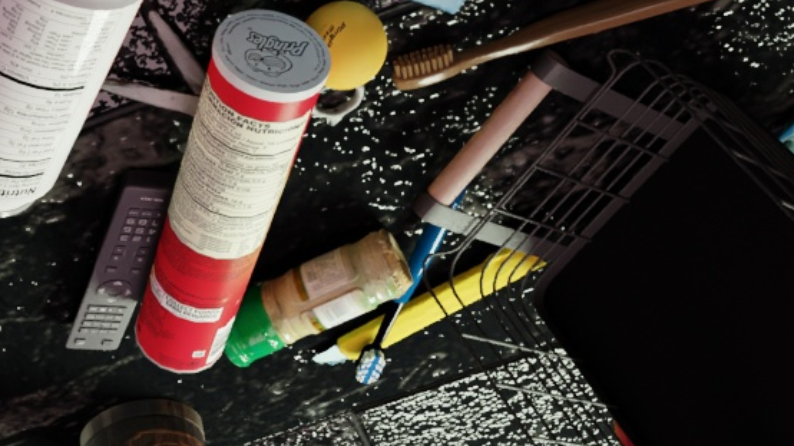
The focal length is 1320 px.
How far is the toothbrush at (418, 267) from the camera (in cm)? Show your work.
Edges: (436, 225), (360, 385)
Real size across the view ~ 10.1 cm
Size in the image = sqrt((436 - 360)**2 + (385 - 225)**2) = 177 px
Depth = focal length * real size / size in the image = 1320 * 10.1 / 177 = 75.3 cm
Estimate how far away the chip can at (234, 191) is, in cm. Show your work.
Edges: (282, 12), (172, 372)
Real size across the view ~ 18.3 cm
Size in the image = sqrt((282 - 172)**2 + (372 - 12)**2) = 376 px
Depth = focal length * real size / size in the image = 1320 * 18.3 / 376 = 64.2 cm
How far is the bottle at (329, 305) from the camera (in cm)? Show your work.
Edges: (226, 341), (407, 261)
Real size across the view ~ 11.1 cm
Size in the image = sqrt((407 - 226)**2 + (341 - 261)**2) = 198 px
Depth = focal length * real size / size in the image = 1320 * 11.1 / 198 = 74.0 cm
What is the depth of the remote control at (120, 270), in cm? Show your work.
Edges: (154, 168), (93, 350)
Real size across the view ~ 10.3 cm
Size in the image = sqrt((154 - 93)**2 + (350 - 168)**2) = 192 px
Depth = focal length * real size / size in the image = 1320 * 10.3 / 192 = 70.8 cm
